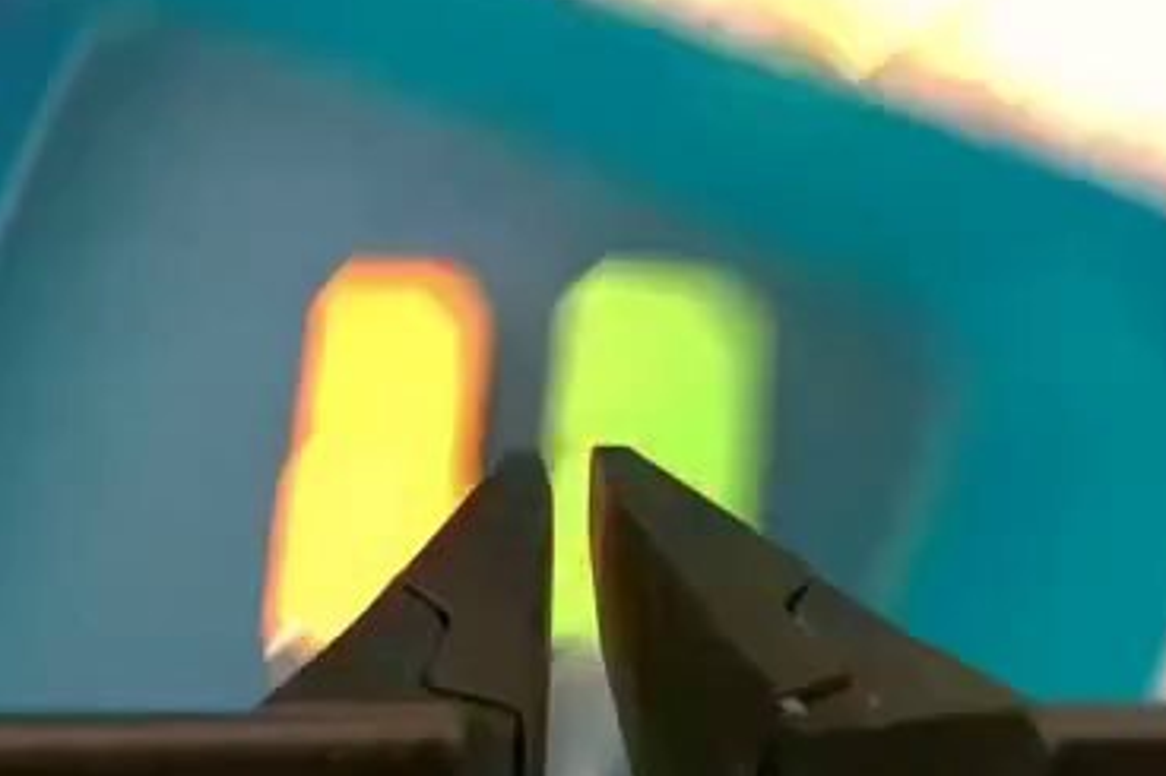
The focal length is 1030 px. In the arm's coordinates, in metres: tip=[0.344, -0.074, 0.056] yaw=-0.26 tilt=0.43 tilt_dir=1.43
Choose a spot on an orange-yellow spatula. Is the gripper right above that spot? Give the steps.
Orange-yellow spatula: at (375, 438)
Going straight down, the gripper lands at: (543, 446)
Offset right in the image ≈ -0.027 m
Offset up in the image ≈ 0.001 m
Image right, in the arm's axes = (cos(yaw), sin(yaw)) = (cos(-0.26), sin(-0.26)) = (0.966, -0.257)
Image up, in the arm's axes = (-sin(yaw), cos(yaw)) = (0.257, 0.966)
Move = offset right × image right + offset up × image up = -0.027 × (0.966, -0.257) + 0.001 × (0.257, 0.966) = (-0.026, 0.008) m
Goal = tip + move = (0.344, -0.074) + (-0.026, 0.008) = (0.318, -0.066) m
Distance to move = √((-0.026)² + 0.008²) = 0.027 m
Lined up (within 0.02 m)? 0.027 ≥ 0.02, so no
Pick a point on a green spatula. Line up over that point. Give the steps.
Green spatula: at (660, 372)
Going straight down, the gripper lands at: (543, 446)
Offset right in the image ≈ 0.019 m
Offset up in the image ≈ 0.012 m
Image right, in the arm's axes = (cos(yaw), sin(yaw)) = (cos(-0.26), sin(-0.26)) = (0.966, -0.257)
Image up, in the arm's axes = (-sin(yaw), cos(yaw)) = (0.257, 0.966)
Move = offset right × image right + offset up × image up = 0.019 × (0.966, -0.257) + 0.012 × (0.257, 0.966) = (0.021, 0.007) m
Goal = tip + move = (0.344, -0.074) + (0.021, 0.007) = (0.365, -0.067) m
Distance to move = √(0.021² + 0.007²) = 0.022 m
Lined up before the move (within 0.02 m)? 0.022 ≥ 0.02, so no
